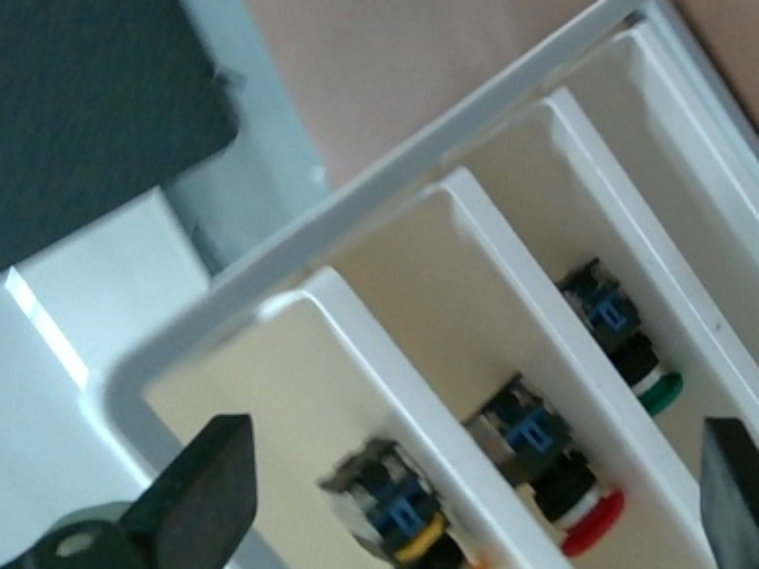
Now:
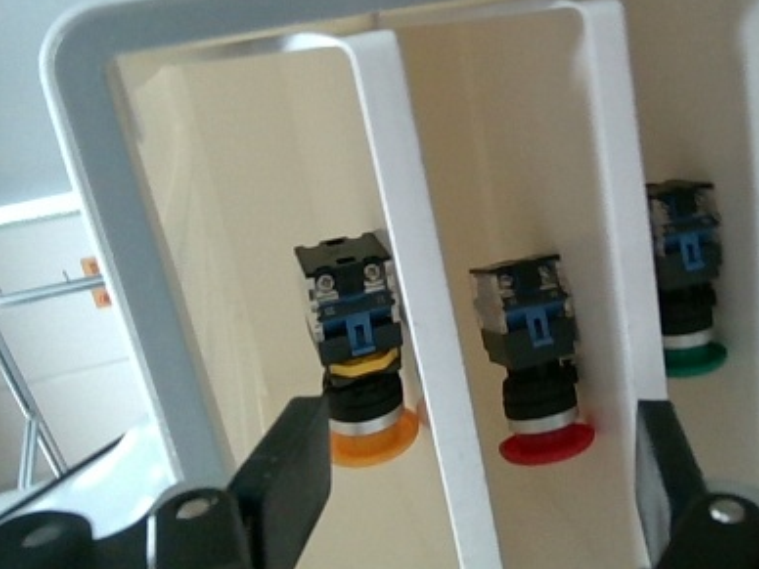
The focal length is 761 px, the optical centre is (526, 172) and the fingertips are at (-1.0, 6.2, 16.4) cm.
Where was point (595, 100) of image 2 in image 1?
[486, 243]
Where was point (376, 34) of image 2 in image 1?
[320, 274]
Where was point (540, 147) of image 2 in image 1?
[464, 299]
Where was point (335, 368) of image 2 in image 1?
[402, 555]
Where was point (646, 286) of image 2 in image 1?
[597, 357]
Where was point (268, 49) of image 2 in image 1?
[250, 327]
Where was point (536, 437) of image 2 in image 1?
[581, 524]
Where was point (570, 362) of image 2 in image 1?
[573, 450]
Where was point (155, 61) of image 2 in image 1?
[171, 379]
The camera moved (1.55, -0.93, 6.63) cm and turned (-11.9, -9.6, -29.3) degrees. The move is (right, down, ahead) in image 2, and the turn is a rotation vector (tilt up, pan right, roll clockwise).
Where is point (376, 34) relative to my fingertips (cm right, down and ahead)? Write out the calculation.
Match in image 1: (320, 274)
Lens distortion: small
Without the rotation = (320, 274) rotated by (11.9, 9.6, 29.3) degrees = (463, 41)
Shift in x = 463 - 376 = 87 px
Pixels from centre = 463 - 526 = -63 px
Depth = (focal length * move right - pixels from centre * move ahead) / shift = (761 * 1.55 - (-63) * 6.63) / 87 = (1179.55 - (-417.69)) / 87 = 1597.24 / 87 = 18.4 cm
Right of the camera = (x - centre x) * depth / focal length = (376 - 526) * 18.4 / 761 = -3.6 cm
Down from the camera = (y - centre y) * depth / focal length = (34 - 172) * 18.4 / 761 = -3.3 cm
Offset = (right, down, depth) - fingertips = (-3.6, -3.3, 18.4) - (-1.0, 6.2, 16.4) = (-2.6, -9.5, 2.0) cm
Is that point where the fingertips would close? no
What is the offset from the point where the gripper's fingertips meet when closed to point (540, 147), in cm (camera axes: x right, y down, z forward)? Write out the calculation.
Match in image 1: (464, 299)
Lens distortion: small
Without the rotation = (464, 299) rotated by (11.9, 9.6, 29.3) degrees = (573, 132)
Shift in x = 573 - 540 = 33 px
Pixels from centre = 573 - 526 = 47 px
Depth = (focal length * move right - pixels from centre * move ahead) / shift = (761 * 1.55 - 47 * 6.63) / 33 = (1179.55 - 311.61) / 33 = 867.94 / 33 = 26.3 cm
Right of the camera = (x - centre x) * depth / focal length = (540 - 526) * 26.3 / 761 = 0.5 cm
Down from the camera = (y - centre y) * depth / focal length = (147 - 172) * 26.3 / 761 = -0.9 cm
Offset = (right, down, depth) - fingertips = (0.5, -0.9, 26.3) - (-1.0, 6.2, 16.4) = (1.5, -7.1, 9.9) cm
Is that point where the fingertips would close? no
